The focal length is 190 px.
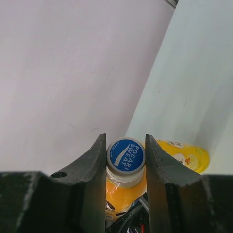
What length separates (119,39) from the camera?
28.75 inches

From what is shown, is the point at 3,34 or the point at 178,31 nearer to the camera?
the point at 3,34

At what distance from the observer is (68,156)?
2.613 feet

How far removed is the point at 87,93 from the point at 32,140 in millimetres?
270

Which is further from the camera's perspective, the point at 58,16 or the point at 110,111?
the point at 110,111

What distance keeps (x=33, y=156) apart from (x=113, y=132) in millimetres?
333

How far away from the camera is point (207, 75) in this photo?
20.45 inches

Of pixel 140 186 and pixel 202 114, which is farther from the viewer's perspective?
pixel 202 114

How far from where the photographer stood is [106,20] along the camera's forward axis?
69.1cm

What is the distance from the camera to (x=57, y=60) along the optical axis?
66.8 cm

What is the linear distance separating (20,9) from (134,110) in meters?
0.543

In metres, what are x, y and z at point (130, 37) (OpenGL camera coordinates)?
(0.055, 0.312, -0.744)

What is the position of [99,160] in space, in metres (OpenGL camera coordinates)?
(-0.008, -0.022, -0.096)

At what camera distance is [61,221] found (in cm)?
4.8

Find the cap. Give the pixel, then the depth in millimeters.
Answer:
[126, 155], 126 millimeters

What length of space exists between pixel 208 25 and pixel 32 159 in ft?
2.514

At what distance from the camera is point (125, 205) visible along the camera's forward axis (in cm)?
15.8

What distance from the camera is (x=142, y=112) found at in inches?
29.45
